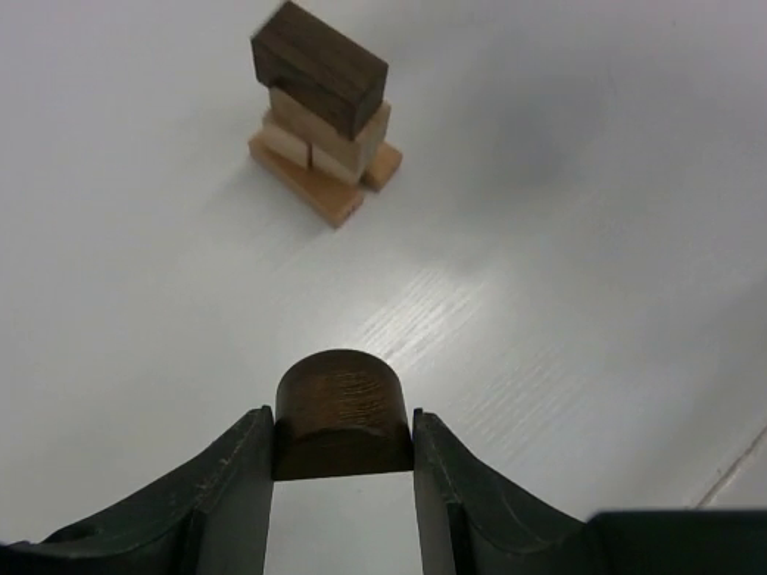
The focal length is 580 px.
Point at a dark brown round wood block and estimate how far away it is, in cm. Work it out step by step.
Pixel: (342, 425)
Edges: (277, 417), (405, 408)
Size in the image = sqrt((405 - 277)^2 + (417 - 408)^2) = 128 px
Physical size ≈ 3.1 cm
Distance = focal length * physical size / size in the image = 580 * 3.1 / 128 = 14.0 cm
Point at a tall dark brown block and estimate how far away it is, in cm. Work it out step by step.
Pixel: (302, 58)
Edges: (258, 31), (377, 107)
Size in the image = sqrt((377 - 258)^2 + (107 - 31)^2) = 141 px
Physical size ≈ 6.4 cm
Distance = focal length * physical size / size in the image = 580 * 6.4 / 141 = 26.3 cm
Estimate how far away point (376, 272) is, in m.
0.351
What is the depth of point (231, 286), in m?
0.341
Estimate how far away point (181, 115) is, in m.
0.361
